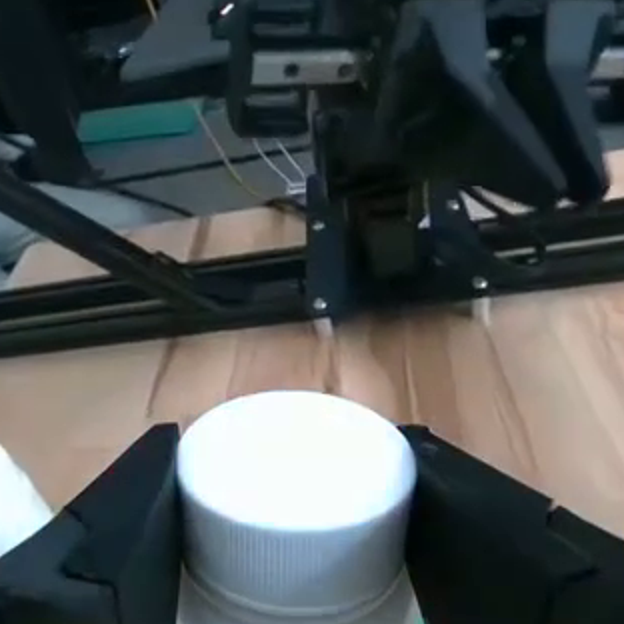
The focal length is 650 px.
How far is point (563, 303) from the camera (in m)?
0.43
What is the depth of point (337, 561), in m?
0.08
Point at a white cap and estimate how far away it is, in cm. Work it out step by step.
Position in the image: (295, 461)
Edges: (185, 504), (409, 504)
Size in pixels = 409 - 185 = 224 px
Actual size ≈ 3.0 cm
Depth = focal length × actual size / size in pixels = 650 × 3.0 / 224 = 8.7 cm
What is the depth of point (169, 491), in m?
0.08
